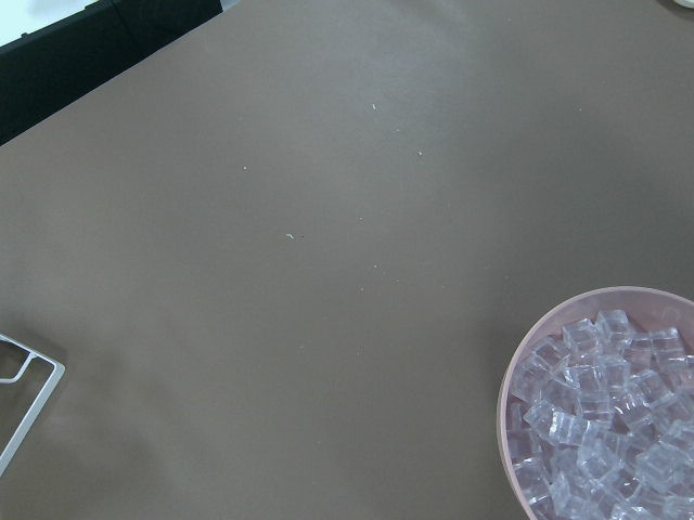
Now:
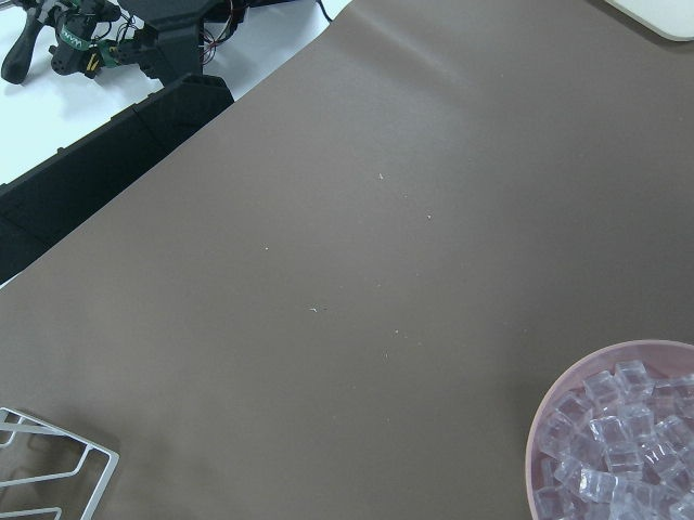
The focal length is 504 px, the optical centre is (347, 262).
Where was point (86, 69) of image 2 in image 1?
out of view
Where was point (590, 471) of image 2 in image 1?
[563, 415]
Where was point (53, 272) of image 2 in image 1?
[7, 169]
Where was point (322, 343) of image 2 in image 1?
[296, 271]
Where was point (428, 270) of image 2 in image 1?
[414, 207]
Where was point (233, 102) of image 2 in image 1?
[222, 11]
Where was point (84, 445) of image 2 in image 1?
[26, 353]
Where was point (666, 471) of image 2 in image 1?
[635, 423]
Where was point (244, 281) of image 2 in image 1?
[218, 199]
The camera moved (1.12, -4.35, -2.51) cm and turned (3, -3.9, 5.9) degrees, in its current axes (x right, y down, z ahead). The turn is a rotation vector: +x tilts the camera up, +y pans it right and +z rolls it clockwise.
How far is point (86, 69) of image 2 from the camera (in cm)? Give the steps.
Match in image 1: out of view, so can't triangulate
Depth by eye ≈ 74.9 cm
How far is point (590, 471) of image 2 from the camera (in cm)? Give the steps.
Match in image 1: (563, 415)
Lens distortion: small
With the camera's turn undone = (563, 415) rotated by (-3, 3.9, -5.9) degrees = (626, 424)
Disparity in y = 424 − 471 = -47 px
Pixels from centre = 424 − 262 = 162 px
Depth = (focal length × move down − pixels from centre × move ahead) ÷ disparity = (504 × (-4.35) − 162 × (-2.51)) ÷ (-47) = (-2192.4 − (-406.62)) ÷ (-47) = -1785.78 ÷ (-47) = 38.0 cm
